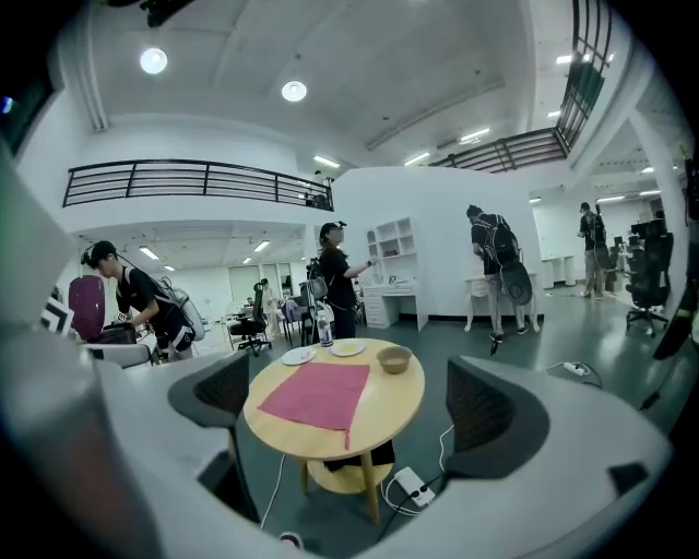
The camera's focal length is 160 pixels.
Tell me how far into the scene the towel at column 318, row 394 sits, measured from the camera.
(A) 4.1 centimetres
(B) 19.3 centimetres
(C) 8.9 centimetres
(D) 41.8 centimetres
(D) 41.8 centimetres
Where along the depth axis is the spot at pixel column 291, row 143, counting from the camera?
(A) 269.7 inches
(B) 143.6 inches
(B) 143.6 inches
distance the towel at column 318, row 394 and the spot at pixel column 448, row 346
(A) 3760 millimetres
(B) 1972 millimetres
(B) 1972 millimetres
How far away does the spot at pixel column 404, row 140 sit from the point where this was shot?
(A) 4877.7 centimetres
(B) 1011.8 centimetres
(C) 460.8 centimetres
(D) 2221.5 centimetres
(C) 460.8 centimetres
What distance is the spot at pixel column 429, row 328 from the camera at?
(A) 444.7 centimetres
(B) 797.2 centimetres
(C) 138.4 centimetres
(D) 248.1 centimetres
(D) 248.1 centimetres
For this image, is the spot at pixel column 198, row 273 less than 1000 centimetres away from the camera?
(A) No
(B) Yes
(B) Yes
